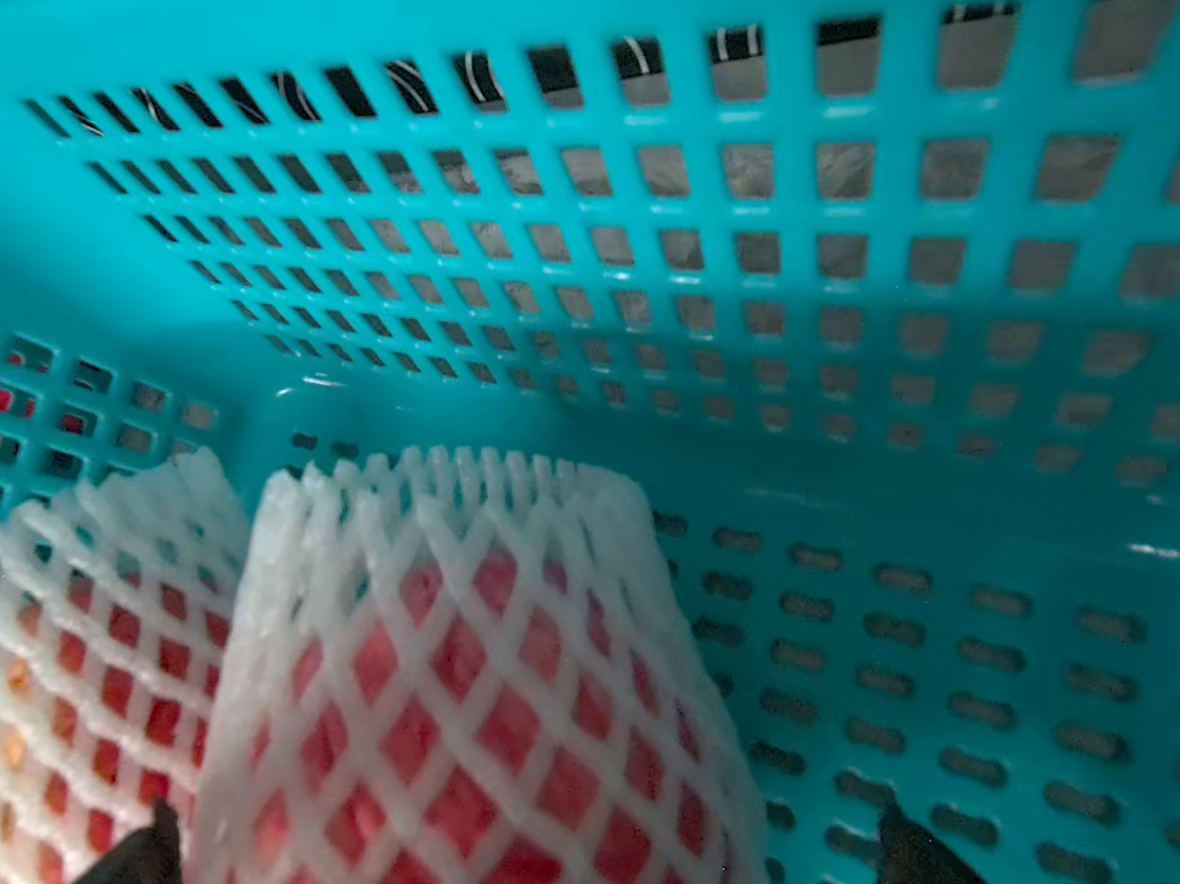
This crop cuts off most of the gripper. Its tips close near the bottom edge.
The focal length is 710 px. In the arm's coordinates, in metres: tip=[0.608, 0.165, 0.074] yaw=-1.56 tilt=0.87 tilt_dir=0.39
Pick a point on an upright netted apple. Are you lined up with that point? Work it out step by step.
Upright netted apple: pixel (471, 760)
Going straight down, the gripper lands at: (538, 870)
Gap right in the picture ≈ -0.001 m
Gap up in the picture ≈ 0.014 m
Picture right, in the arm's axes = (cos(yaw), sin(yaw)) = (cos(-1.56), sin(-1.56)) = (0.011, -1.000)
Picture up, in the arm's axes = (-sin(yaw), cos(yaw)) = (1.000, 0.011)
Move = gap right × picture right + gap up × picture up = -0.001 × (0.011, -1.000) + 0.014 × (1.000, 0.011) = (0.014, 0.001) m
New position = tip + move = (0.608, 0.165) + (0.014, 0.001) = (0.622, 0.166) m
Length of the move = √(0.014² + 0.001²) = 0.014 m
Lined up (within 0.02 m)? 0.014 < 0.02, so yes
